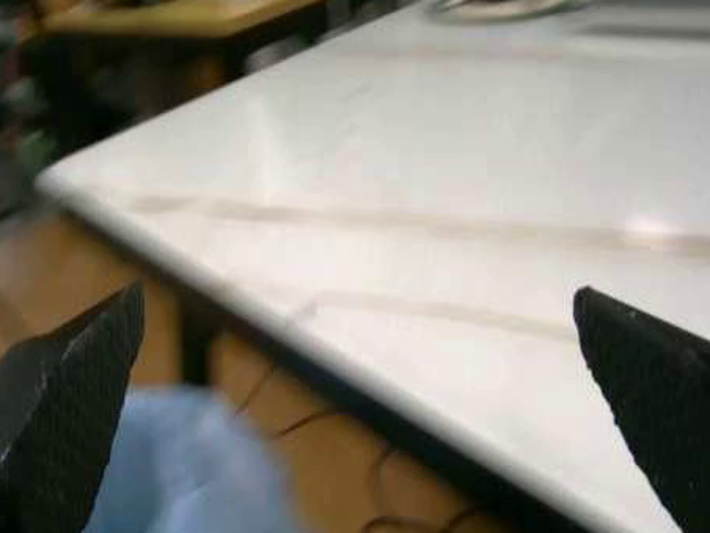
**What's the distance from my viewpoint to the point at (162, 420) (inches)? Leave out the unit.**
11.9

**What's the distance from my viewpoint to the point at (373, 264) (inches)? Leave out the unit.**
12.2

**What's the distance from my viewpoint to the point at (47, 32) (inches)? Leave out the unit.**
62.5

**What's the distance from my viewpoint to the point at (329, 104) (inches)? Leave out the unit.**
21.2

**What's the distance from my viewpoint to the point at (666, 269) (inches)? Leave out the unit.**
11.1

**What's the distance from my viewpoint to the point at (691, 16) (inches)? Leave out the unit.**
22.1

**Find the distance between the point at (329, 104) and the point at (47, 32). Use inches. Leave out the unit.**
59.0

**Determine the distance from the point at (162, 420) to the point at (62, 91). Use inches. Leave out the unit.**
71.2

